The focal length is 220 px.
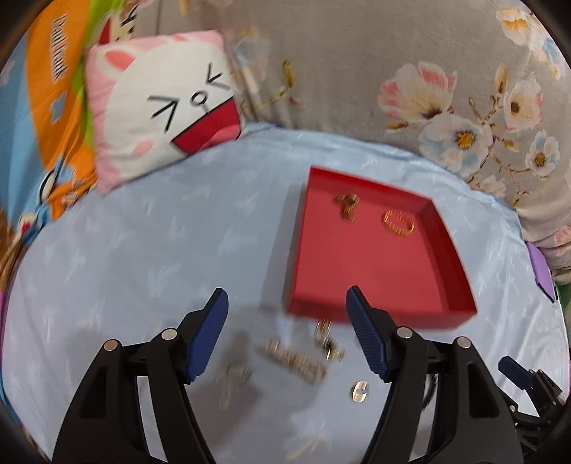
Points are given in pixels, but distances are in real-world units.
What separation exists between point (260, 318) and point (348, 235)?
0.582 ft

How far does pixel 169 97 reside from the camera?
1.020 feet

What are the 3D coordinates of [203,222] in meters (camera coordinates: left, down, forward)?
(0.116, -0.014, 0.297)

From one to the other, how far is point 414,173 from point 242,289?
0.459 metres

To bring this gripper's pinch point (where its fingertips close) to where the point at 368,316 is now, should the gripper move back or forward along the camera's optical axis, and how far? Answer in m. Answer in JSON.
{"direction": "back", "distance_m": 0.045}

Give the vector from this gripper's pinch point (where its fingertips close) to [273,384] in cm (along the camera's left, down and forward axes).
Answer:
(1.1, 10.6, 3.7)

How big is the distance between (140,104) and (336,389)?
1.653ft

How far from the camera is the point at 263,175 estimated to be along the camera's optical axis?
398mm

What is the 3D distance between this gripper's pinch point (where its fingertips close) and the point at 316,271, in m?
0.140

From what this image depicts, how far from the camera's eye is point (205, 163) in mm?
404

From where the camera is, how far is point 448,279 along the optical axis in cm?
26.0

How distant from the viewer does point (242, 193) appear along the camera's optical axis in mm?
354

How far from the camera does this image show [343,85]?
41.5cm

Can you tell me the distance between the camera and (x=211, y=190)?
35.0 centimetres

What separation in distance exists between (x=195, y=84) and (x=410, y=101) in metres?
0.475

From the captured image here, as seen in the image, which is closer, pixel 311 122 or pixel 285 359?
pixel 285 359

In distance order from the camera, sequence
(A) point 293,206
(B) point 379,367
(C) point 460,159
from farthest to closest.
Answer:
(C) point 460,159, (A) point 293,206, (B) point 379,367

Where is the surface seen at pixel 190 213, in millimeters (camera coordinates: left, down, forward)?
(142, -27, 305)

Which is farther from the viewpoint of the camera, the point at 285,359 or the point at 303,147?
the point at 303,147

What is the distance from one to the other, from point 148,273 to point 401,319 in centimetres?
29.3

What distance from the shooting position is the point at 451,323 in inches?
7.88

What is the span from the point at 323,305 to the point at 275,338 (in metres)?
0.060

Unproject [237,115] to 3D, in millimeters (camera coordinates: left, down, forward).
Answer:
(111, -271, 452)

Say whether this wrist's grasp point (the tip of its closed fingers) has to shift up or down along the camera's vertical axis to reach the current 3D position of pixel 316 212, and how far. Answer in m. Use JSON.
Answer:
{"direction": "up", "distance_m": 0.065}

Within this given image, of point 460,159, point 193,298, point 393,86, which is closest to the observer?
point 193,298

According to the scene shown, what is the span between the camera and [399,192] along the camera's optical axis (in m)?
0.355

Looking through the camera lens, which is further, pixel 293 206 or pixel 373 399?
pixel 293 206
